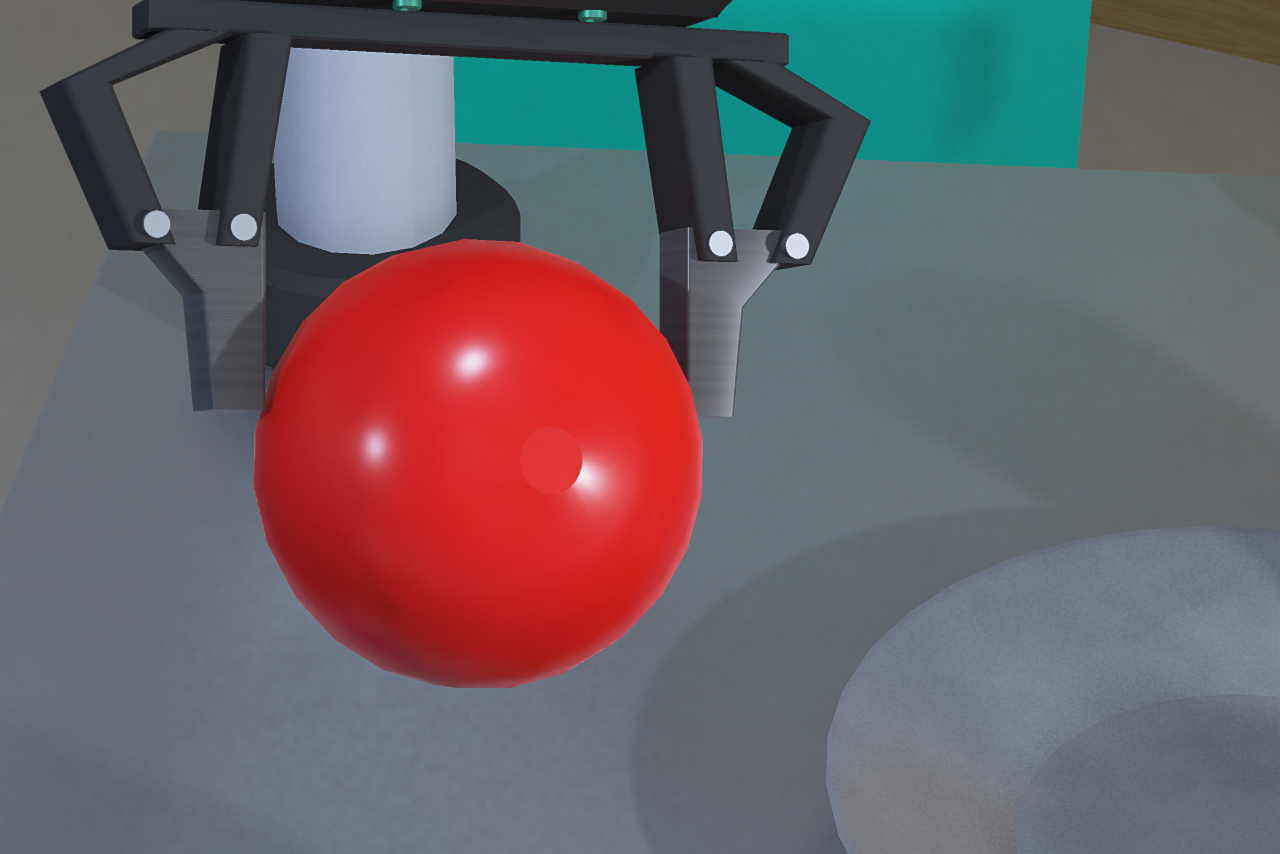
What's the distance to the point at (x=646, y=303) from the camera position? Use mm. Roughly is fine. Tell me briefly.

Somewhere near 1045 millimetres.

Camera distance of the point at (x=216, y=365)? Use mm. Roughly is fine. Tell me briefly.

Roughly 592 millimetres.

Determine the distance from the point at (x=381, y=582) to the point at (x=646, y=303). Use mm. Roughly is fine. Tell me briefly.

Somewhere around 471 millimetres.

